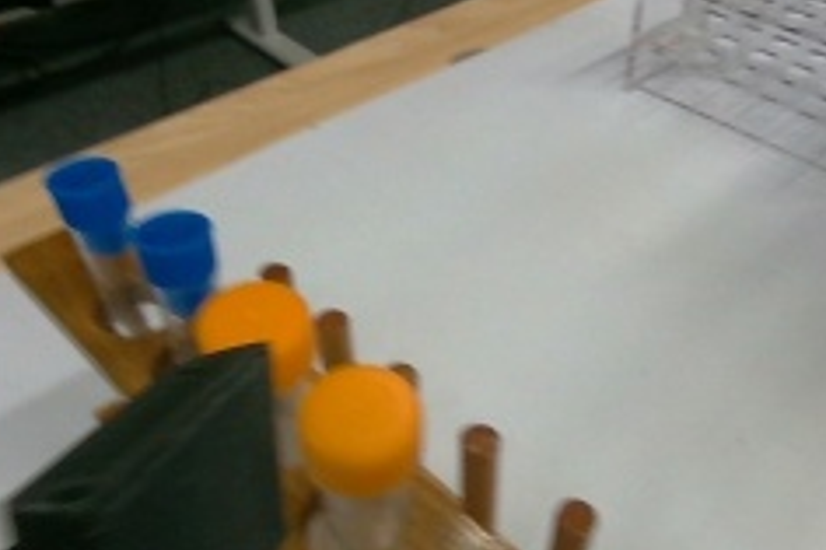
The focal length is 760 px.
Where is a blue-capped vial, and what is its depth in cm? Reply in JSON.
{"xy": [85, 180], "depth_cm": 17.5}
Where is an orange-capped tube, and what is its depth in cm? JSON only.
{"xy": [362, 408], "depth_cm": 12.7}
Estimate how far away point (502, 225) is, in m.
0.36
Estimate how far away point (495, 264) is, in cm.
34.6
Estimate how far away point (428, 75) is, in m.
0.50
